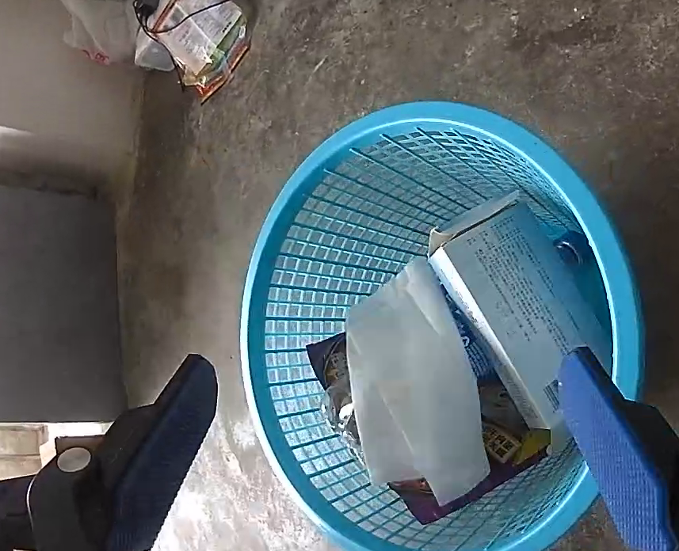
How far into the scene is the point at (633, 512), counting from the camera?
[A] 2.6 centimeters
[B] 6.8 centimeters
[C] 4.2 centimeters
[B] 6.8 centimeters

Compare the point at (640, 223) with the point at (227, 180): which one is closer to the camera?
[A] the point at (227, 180)
[B] the point at (640, 223)
[B] the point at (640, 223)

Measure the point at (633, 512) to the point at (299, 538), straight line.
[A] 106.9 centimeters
[B] 64.9 centimeters
[B] 64.9 centimeters

How far apart, point to point, are the point at (322, 269) and the point at (227, 180)?
[A] 32.9 centimeters
[B] 49.8 centimeters
[C] 14.4 centimeters
[D] 21.8 centimeters
[B] 49.8 centimeters

How far is the point at (322, 269) from where the picture was taken?
[A] 33.7 centimeters
[B] 3.5 centimeters
[C] 7.4 centimeters
[D] 15.8 centimeters
[A] 33.7 centimeters

